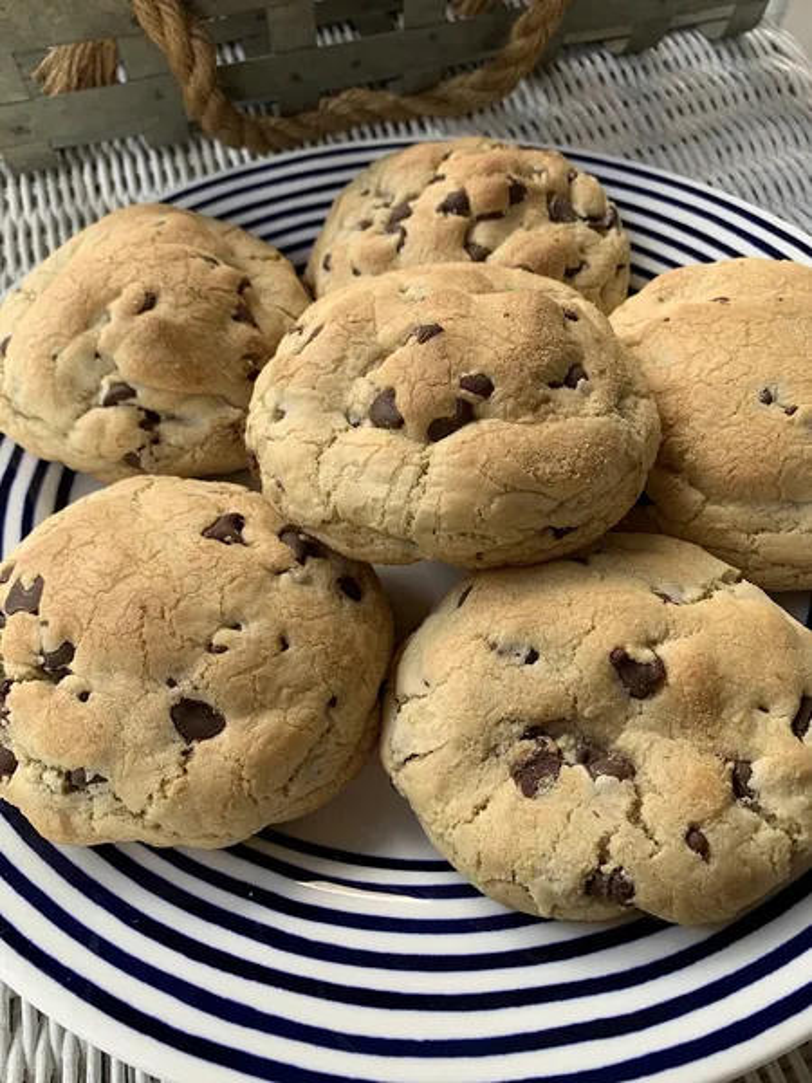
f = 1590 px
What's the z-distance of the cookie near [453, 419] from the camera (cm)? 36.1
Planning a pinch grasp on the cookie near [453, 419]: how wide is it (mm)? 93
